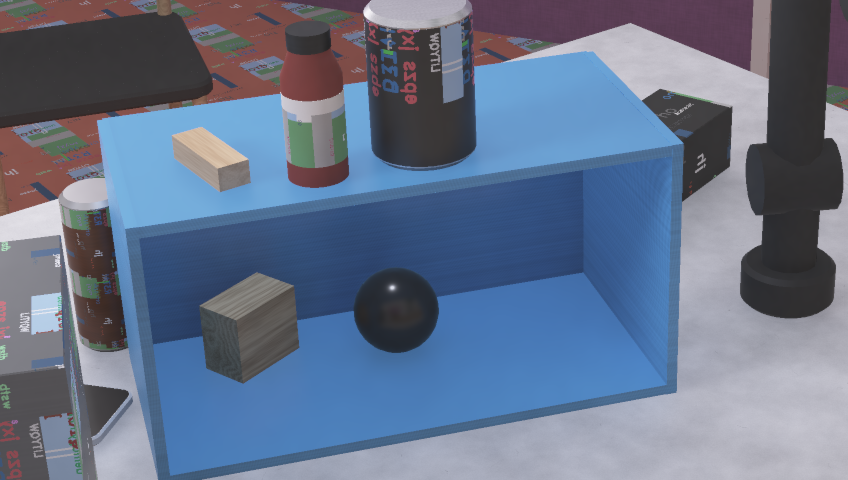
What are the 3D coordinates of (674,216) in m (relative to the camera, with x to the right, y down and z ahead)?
(0.179, -0.017, 1.271)

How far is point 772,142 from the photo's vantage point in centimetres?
138.8

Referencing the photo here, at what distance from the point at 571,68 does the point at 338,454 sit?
13.81 inches

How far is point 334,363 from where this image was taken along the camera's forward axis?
1383 millimetres

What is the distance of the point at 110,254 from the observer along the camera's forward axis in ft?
4.552

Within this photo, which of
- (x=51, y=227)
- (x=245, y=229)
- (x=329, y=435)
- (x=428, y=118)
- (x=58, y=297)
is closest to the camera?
(x=58, y=297)

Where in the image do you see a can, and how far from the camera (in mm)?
(93,265), 1388 mm

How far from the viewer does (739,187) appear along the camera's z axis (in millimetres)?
1647

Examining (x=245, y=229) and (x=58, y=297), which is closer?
(x=58, y=297)

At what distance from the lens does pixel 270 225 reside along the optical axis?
4.598ft

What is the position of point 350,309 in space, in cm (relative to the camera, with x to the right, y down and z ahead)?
(-6.0, 5.7, 145.4)

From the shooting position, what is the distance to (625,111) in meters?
1.301

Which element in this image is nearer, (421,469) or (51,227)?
(421,469)

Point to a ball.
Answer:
(396, 310)

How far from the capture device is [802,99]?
1360 millimetres

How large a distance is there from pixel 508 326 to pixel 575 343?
6.0 cm

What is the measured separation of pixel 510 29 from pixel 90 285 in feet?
10.862

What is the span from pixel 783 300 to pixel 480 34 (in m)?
3.284

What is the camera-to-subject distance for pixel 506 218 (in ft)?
4.772
